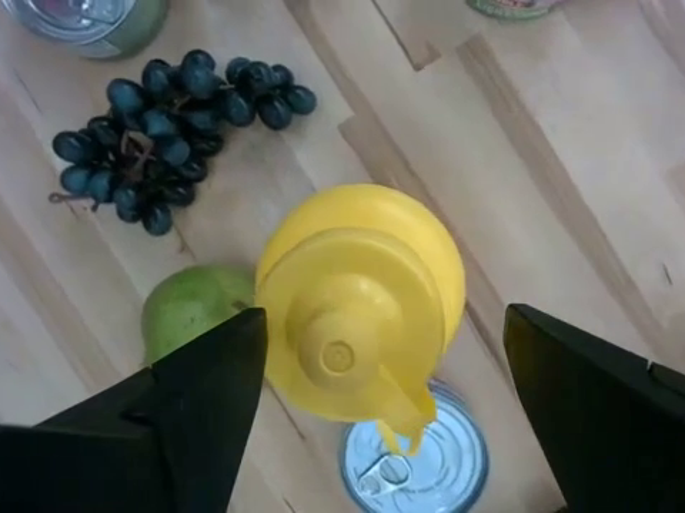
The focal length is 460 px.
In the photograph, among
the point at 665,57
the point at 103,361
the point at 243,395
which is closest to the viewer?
the point at 243,395

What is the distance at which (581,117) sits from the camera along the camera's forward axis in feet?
0.87

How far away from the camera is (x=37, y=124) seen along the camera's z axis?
0.30 metres

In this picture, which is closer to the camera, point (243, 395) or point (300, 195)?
point (243, 395)

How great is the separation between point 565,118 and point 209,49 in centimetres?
21.8

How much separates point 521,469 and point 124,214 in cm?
28.9

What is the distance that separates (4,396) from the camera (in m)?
0.32

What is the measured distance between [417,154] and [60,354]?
0.27m

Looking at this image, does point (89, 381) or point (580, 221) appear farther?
point (89, 381)

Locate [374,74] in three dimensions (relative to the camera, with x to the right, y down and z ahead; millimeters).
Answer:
(19, -109, 275)

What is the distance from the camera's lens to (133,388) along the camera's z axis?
0.07 m

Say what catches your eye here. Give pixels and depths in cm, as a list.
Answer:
- yellow bottle [358, 298]: 10.6 cm

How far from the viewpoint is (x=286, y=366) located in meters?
0.11

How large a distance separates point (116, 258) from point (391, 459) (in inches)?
8.43

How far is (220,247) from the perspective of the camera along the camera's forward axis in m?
0.30

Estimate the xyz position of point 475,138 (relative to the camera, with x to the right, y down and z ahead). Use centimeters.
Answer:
(8.0, -7.0, 27.3)

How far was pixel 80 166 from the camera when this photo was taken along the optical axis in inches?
10.24

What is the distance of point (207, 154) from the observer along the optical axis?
0.28 m
